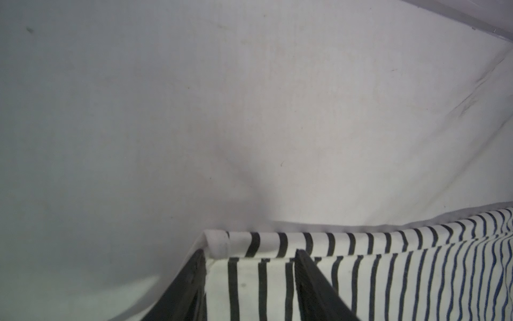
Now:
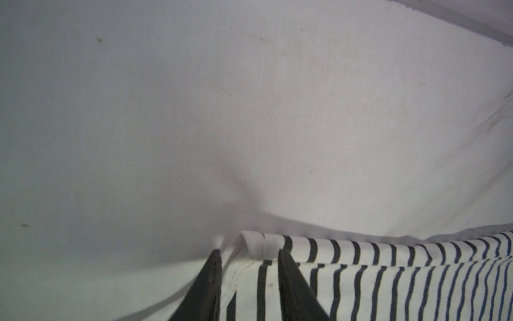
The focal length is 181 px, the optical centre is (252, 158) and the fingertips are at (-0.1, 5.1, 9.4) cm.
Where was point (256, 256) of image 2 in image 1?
[219, 255]
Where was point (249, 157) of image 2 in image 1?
[214, 153]
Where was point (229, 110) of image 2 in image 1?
[190, 104]
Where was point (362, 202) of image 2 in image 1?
[337, 193]
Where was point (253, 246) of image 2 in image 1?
[215, 246]
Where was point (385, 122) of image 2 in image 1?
[357, 110]
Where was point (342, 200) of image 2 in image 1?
[316, 192]
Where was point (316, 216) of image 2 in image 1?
[290, 211]
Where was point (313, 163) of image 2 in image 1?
[284, 156]
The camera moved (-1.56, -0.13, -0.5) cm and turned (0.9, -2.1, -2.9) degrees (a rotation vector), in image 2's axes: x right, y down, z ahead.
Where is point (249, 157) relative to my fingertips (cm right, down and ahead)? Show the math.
Same point in image 1: (214, 153)
Lens distortion: small
Without the rotation = (214, 153) rotated by (-0.9, 2.1, 2.9) degrees = (221, 154)
Shift in x = 221 - 249 = -28 px
Pixels from centre = 221 - 252 = -31 px
Depth = (focal length * move right - pixels from centre * move ahead) / shift = (181 * (-1.56) - (-31) * (-0.5)) / (-28) = (-282.36 - 15.5) / (-28) = -297.86 / (-28) = 10.6 cm
Right of the camera = (x - centre x) * depth / focal length = (249 - 252) * 10.6 / 181 = -0.2 cm
Down from the camera = (y - centre y) * depth / focal length = (157 - 158) * 10.6 / 181 = -0.1 cm
Offset = (right, down, depth) - fingertips = (-0.2, -0.1, 10.6) - (-0.1, 5.1, 9.4) = (-0.1, -5.2, 1.2) cm
Between the fingers? no
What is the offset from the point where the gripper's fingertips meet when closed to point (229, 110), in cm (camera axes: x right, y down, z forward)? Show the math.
Same point in image 1: (190, 104)
Lens distortion: small
Without the rotation = (190, 104) rotated by (-0.9, 2.1, 2.9) degrees = (200, 105)
Shift in x = 200 - 229 = -29 px
Pixels from centre = 200 - 252 = -52 px
Depth = (focal length * move right - pixels from centre * move ahead) / shift = (181 * (-1.56) - (-52) * (-0.5)) / (-29) = (-282.36 - 26) / (-29) = -308.36 / (-29) = 10.6 cm
Right of the camera: about -1.3 cm
Down from the camera: about -2.6 cm
Offset = (right, down, depth) - fingertips = (-1.3, -2.6, 10.6) - (-0.1, 5.1, 9.4) = (-1.2, -7.7, 1.2) cm
Between the fingers? no
